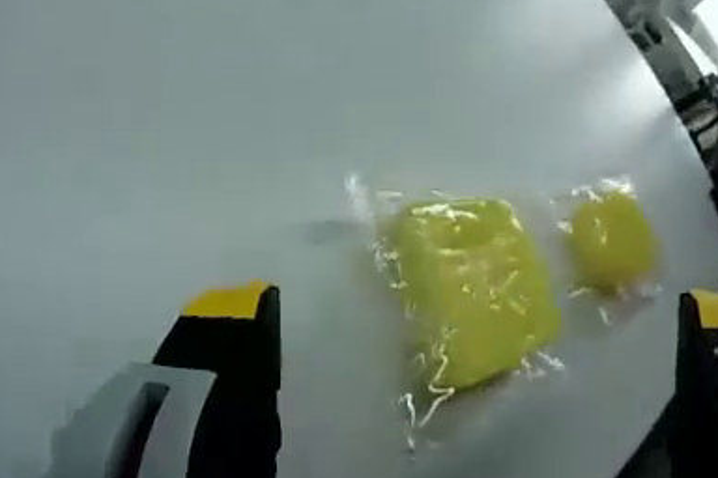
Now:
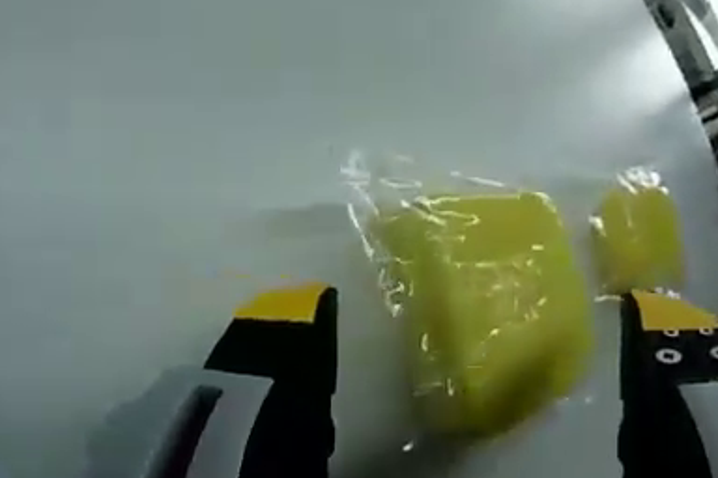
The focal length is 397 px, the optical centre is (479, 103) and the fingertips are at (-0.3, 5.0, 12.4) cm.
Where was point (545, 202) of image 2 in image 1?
[505, 206]
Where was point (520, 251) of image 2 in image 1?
[481, 241]
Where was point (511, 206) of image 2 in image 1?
[477, 210]
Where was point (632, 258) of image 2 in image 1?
[604, 255]
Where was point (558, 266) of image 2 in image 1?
[516, 253]
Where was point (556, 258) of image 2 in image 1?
[514, 247]
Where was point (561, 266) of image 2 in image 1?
[520, 254]
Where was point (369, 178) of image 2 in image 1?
[367, 191]
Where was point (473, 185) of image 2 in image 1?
[452, 199]
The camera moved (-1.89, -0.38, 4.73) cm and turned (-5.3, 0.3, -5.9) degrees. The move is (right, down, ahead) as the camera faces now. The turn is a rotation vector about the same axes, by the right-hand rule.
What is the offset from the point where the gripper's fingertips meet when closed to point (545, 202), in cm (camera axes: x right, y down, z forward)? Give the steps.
Same point in image 1: (505, 206)
Lens distortion: small
With the camera's turn undone = (505, 206) rotated by (5.3, -0.3, 5.9) degrees = (494, 170)
Shift in x = 494 - 545 = -51 px
Pixels from centre = 494 - 479 = 15 px
Depth = (focal length · move right - pixels from centre · move ahead) / shift = (397 · (-1.89) - 15 · 4.73) / (-51) = (-750.33 - 70.95) / (-51) = -821.28 / (-51) = 16.1 cm
Right of the camera = (x - centre x) · depth / focal length = (545 - 479) · 16.1 / 397 = 2.7 cm
Down from the camera = (y - centre y) · depth / focal length = (202 - 103) · 16.1 / 397 = 4.0 cm
Offset = (right, down, depth) - fingertips = (2.7, 4.0, 16.1) - (-0.3, 5.0, 12.4) = (3.0, -1.0, 3.7) cm
Would closing now pinch that exact spot? no
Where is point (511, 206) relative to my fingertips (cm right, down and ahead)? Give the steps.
Same point in image 1: (477, 210)
Lens distortion: small
With the camera's turn undone = (477, 210) rotated by (5.3, -0.3, 5.9) degrees = (466, 171)
Shift in x = 466 - 511 = -45 px
Pixels from centre = 466 - 479 = -13 px
Depth = (focal length · move right - pixels from centre · move ahead) / shift = (397 · (-1.89) - (-13) · 4.73) / (-45) = (-750.33 - (-61.49)) / (-45) = -688.84 / (-45) = 15.3 cm
Right of the camera = (x - centre x) · depth / focal length = (511 - 479) · 15.3 / 397 = 1.2 cm
Down from the camera = (y - centre y) · depth / focal length = (206 - 103) · 15.3 / 397 = 4.0 cm
Offset = (right, down, depth) - fingertips = (1.2, 4.0, 15.3) - (-0.3, 5.0, 12.4) = (1.5, -1.0, 2.9) cm
Would closing now pinch that exact spot? no
